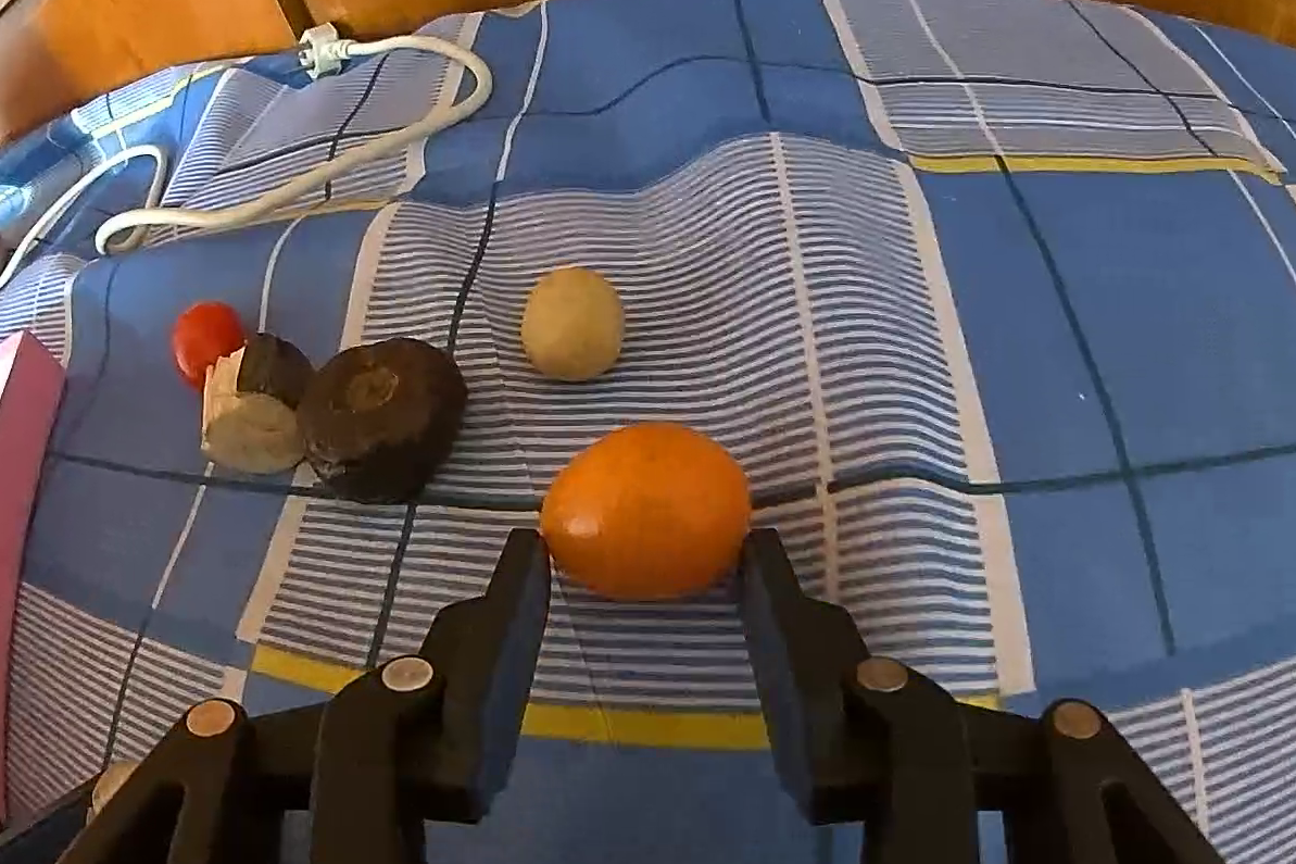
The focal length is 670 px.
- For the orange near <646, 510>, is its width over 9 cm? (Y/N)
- N.
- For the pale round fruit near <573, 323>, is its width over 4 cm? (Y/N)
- N.
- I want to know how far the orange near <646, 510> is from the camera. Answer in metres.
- 0.108 m.
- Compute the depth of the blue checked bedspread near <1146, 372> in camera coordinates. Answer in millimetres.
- 130 mm.
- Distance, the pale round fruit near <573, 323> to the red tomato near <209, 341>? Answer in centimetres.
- 11.8 cm.
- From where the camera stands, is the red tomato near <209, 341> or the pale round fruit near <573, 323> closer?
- The pale round fruit.
